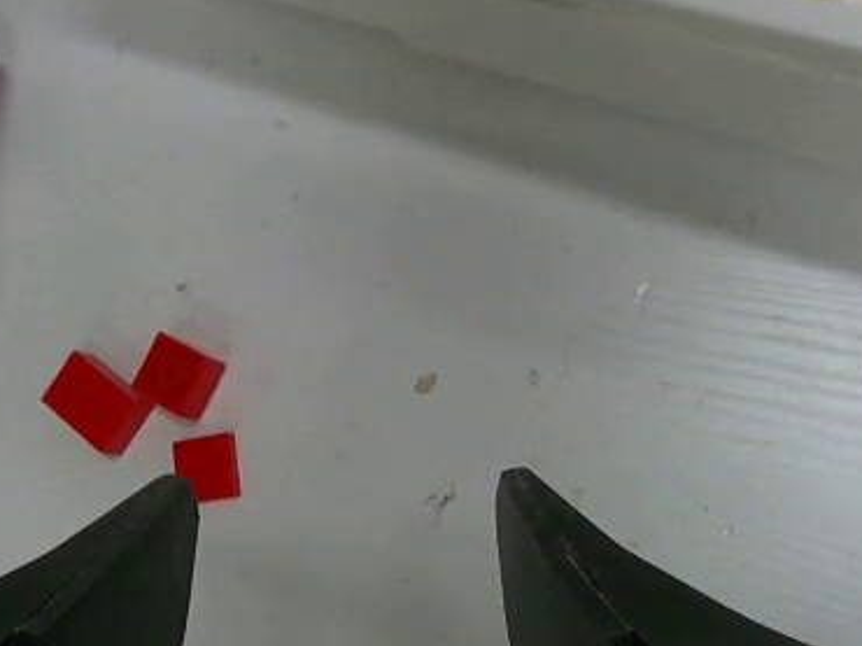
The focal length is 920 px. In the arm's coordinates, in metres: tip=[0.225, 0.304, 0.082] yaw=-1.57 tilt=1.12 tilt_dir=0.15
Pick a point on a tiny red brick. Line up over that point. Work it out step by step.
Tiny red brick: pixel (85, 395)
Spot straight below the gripper: (443, 516)
Gap right in the image ≈ -0.090 m
Gap up in the image ≈ 0.032 m
Image right, in the arm's axes = (cos(yaw), sin(yaw)) = (cos(-1.57), sin(-1.57)) = (0.001, -1.000)
Image up, in the arm's axes = (-sin(yaw), cos(yaw)) = (1.000, 0.001)
Move = gap right × image right + gap up × image up = -0.090 × (0.001, -1.000) + 0.032 × (1.000, 0.001) = (0.032, 0.090) m
Target = tip + move = (0.225, 0.304) + (0.032, 0.090) = (0.257, 0.394) m
Length of the move = √(0.032² + 0.090²) = 0.096 m
Lined up already (within 0.02 m)? 0.096 ≥ 0.02, so no
